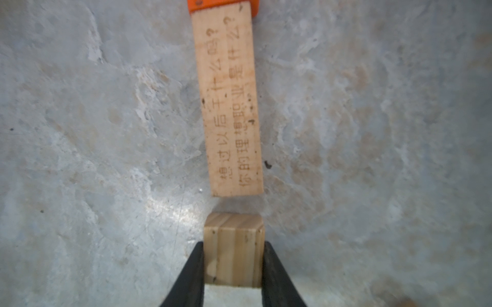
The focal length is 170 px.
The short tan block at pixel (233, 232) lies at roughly 8 cm from the camera.
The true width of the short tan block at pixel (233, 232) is 3 cm.
